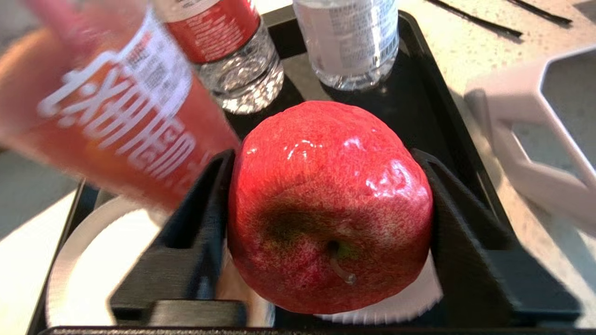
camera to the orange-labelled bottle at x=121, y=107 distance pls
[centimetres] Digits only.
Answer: 12.2
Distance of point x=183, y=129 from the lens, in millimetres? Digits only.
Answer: 149
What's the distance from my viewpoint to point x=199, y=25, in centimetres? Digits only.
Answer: 20.7
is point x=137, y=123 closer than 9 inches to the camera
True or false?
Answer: True
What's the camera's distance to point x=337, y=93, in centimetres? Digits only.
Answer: 27.0
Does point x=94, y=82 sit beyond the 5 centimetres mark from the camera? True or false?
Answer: True
